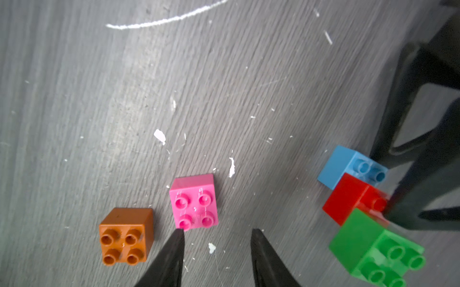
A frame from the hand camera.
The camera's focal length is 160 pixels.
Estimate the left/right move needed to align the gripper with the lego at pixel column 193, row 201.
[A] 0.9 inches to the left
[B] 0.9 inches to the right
A
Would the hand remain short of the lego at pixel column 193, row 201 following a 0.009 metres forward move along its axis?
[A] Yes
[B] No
A
